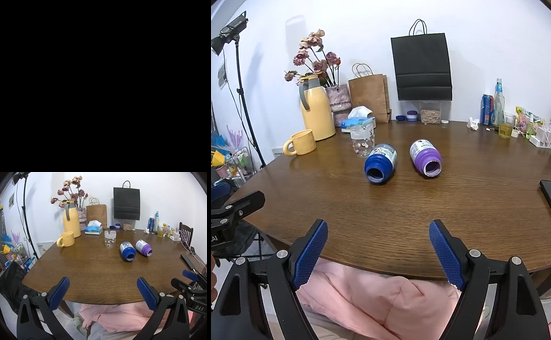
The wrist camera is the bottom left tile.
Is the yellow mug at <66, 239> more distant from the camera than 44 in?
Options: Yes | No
No

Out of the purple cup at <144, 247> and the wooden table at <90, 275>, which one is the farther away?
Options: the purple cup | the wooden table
the purple cup

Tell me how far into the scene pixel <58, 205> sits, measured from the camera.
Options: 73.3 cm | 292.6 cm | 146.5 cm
73.3 cm

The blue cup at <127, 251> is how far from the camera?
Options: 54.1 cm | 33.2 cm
33.2 cm

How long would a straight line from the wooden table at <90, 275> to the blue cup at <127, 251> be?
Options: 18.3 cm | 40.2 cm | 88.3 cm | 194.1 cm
18.3 cm

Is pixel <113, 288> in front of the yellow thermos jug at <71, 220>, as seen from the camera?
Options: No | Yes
Yes

